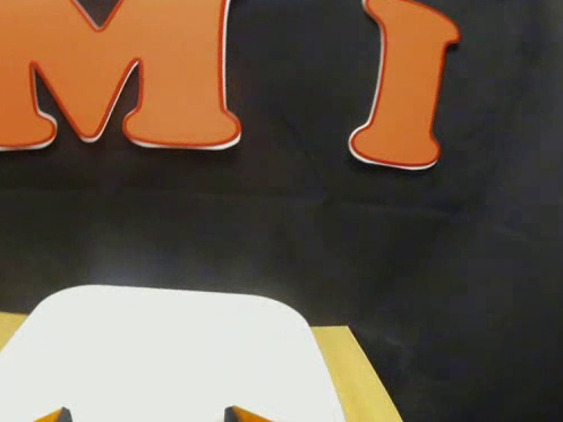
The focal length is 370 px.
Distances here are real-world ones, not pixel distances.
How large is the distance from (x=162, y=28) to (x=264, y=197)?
0.238 m

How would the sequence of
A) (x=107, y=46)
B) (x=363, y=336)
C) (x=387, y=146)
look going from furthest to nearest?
1. (x=363, y=336)
2. (x=387, y=146)
3. (x=107, y=46)

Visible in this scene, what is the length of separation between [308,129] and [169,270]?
0.264 meters

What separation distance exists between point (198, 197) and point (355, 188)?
0.624 ft

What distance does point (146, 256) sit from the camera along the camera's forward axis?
427 millimetres

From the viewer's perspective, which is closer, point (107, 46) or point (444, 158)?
point (107, 46)

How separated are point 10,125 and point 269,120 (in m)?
0.284

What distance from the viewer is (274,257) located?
46.5 cm

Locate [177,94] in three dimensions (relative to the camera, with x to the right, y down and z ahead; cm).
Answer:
(-9.5, -13.6, 34.1)

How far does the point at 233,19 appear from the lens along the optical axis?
12.74 inches

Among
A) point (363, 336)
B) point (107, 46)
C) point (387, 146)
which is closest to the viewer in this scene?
point (107, 46)

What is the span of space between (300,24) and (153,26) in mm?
151

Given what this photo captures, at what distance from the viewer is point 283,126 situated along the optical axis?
1.282ft

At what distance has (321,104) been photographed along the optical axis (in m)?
0.389

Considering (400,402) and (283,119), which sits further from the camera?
(400,402)

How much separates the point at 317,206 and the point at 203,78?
0.692ft

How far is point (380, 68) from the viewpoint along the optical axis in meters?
0.382

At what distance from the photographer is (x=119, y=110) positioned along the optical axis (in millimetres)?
334

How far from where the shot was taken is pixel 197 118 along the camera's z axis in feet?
1.172

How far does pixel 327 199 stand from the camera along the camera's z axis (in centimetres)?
44.3

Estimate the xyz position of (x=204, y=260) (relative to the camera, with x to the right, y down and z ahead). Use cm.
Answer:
(-9.7, 7.2, 44.8)

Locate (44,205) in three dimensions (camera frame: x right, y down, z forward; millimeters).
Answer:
(-280, -15, 368)
